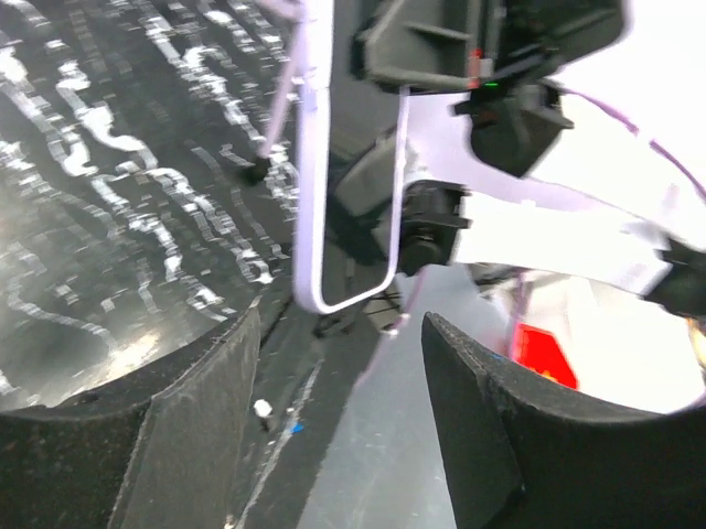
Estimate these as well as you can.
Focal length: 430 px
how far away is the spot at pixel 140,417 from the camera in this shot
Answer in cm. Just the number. 6.4
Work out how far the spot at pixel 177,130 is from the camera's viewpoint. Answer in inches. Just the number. 15.4
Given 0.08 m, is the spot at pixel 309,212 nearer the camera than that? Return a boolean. False
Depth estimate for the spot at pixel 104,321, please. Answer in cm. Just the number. 30.0
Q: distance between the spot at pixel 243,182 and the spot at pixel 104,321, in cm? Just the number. 19.5
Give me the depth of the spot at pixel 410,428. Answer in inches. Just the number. 20.8
